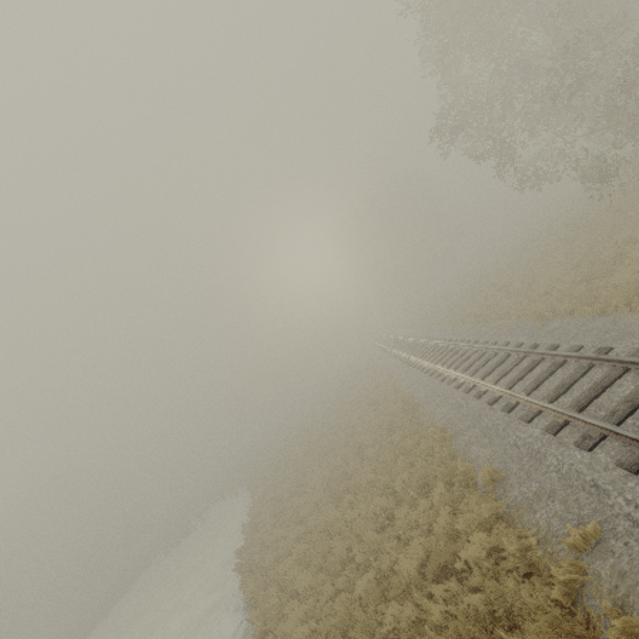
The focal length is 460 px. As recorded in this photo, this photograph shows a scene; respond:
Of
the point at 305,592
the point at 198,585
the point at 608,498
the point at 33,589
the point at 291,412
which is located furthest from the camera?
the point at 291,412

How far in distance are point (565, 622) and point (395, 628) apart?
4207mm

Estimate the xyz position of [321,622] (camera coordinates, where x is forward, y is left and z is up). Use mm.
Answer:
(9316, -65, -6365)

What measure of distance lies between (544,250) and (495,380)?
1668 centimetres

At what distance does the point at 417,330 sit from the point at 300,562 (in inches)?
1174

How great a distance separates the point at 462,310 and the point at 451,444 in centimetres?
1937

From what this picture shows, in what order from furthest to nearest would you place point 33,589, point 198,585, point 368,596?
1. point 33,589
2. point 198,585
3. point 368,596

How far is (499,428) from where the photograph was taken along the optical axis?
10793 mm

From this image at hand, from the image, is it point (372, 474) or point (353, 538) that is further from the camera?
point (372, 474)

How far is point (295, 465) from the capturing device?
2930 centimetres

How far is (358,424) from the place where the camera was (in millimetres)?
25832

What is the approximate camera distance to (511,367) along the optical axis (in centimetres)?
1342

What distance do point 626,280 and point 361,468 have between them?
11316mm

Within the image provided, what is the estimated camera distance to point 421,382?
21553mm

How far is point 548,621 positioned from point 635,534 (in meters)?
1.57

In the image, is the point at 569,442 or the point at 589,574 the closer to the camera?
the point at 589,574

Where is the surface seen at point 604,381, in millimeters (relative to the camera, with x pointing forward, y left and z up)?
(8703, -5647, -1245)

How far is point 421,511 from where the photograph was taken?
10.8 metres

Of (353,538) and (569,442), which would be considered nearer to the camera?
(569,442)

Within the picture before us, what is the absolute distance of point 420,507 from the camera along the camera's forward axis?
36.4 feet
